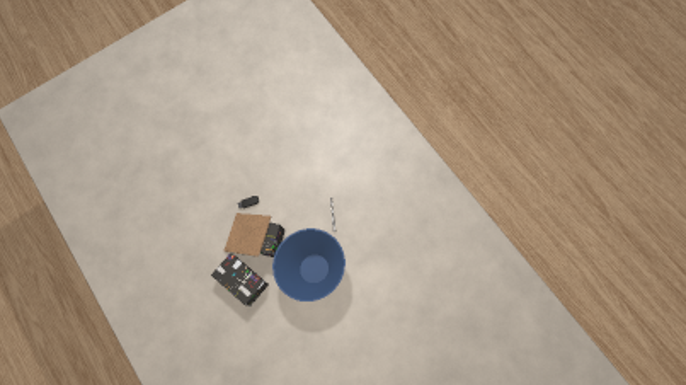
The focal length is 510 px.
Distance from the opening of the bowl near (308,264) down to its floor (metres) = 0.07
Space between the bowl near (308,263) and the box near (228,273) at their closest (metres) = 0.04
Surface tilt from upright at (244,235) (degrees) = 57
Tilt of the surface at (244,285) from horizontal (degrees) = 0
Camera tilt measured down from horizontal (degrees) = 73
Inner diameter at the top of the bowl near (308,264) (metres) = 0.14
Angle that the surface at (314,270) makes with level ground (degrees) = 0
